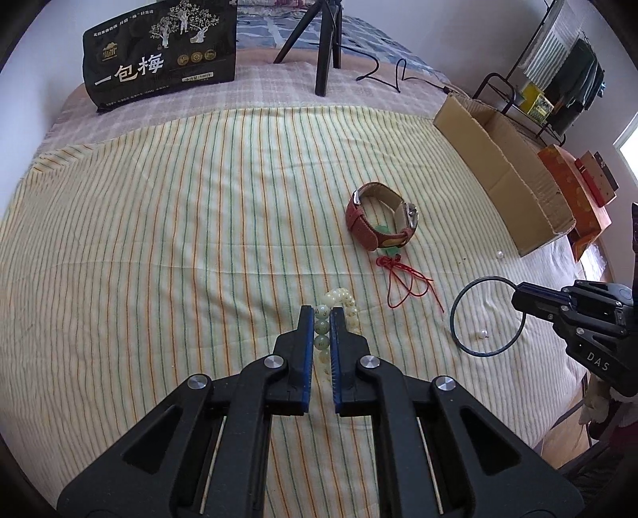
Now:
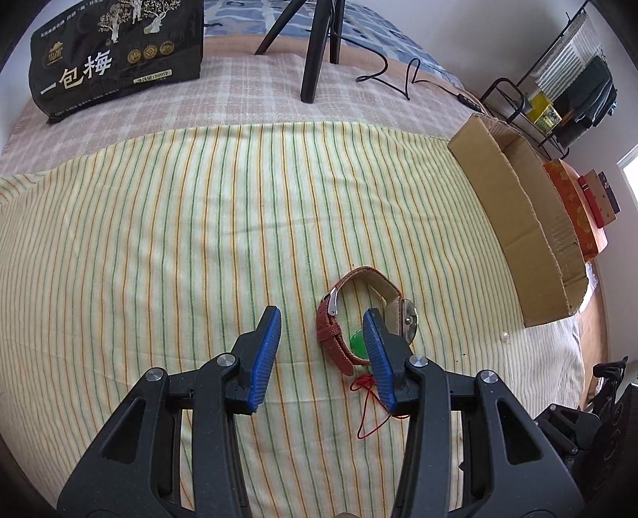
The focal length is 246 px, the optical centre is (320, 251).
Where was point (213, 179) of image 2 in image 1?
[263, 139]
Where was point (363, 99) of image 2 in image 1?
[363, 93]
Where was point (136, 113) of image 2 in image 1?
[189, 102]
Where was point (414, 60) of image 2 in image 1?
[401, 61]
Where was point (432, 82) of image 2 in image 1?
[420, 78]
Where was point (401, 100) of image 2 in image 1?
[393, 93]
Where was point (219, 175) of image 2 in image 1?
[267, 137]
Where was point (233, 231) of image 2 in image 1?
[282, 167]
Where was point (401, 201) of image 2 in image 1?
[398, 155]
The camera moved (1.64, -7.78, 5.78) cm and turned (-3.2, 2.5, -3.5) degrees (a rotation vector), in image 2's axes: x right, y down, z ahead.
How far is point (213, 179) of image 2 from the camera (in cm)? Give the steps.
Same point in image 1: (263, 139)
Lens distortion: too large to triangulate
Depth: about 15.8 cm
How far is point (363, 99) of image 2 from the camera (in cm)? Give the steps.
Same point in image 1: (363, 93)
Lens distortion: too large to triangulate
Depth: about 25.5 cm
